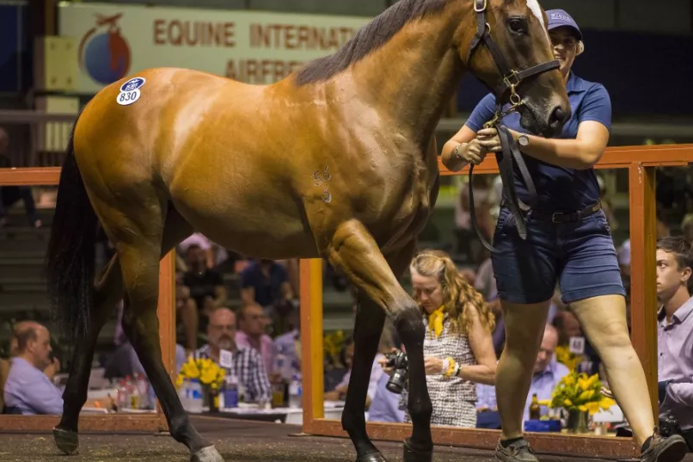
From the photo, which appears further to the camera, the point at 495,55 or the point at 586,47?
the point at 586,47

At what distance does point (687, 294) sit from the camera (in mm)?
11582

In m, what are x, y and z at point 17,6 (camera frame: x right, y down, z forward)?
(-3.88, -2.65, 31.98)

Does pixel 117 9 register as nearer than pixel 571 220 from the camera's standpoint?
No

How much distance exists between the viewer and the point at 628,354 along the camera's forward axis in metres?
9.24

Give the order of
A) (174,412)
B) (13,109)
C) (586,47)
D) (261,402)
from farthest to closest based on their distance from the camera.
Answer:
(586,47) → (13,109) → (261,402) → (174,412)

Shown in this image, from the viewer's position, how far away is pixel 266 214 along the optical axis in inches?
390

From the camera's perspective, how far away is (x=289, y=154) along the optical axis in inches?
380

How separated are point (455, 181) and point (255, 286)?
13.4 feet

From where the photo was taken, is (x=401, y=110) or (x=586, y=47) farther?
(x=586, y=47)

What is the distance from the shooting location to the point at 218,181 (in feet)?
33.0

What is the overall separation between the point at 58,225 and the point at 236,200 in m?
1.87

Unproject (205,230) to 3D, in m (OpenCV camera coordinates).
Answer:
(-0.54, 0.00, 10.38)

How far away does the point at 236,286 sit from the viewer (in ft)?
94.6

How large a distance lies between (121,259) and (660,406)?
235cm

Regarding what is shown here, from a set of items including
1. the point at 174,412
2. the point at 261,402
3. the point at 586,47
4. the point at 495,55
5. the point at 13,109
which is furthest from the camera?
the point at 586,47

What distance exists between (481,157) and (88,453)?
106 inches

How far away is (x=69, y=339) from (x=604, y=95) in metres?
3.17

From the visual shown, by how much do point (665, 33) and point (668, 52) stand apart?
1.28 feet

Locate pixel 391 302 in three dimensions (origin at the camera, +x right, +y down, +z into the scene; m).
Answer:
(0.15, 0.24, 9.10)

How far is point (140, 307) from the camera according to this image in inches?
427

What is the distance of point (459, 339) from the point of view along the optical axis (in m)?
12.2

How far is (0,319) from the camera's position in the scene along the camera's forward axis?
2339 cm
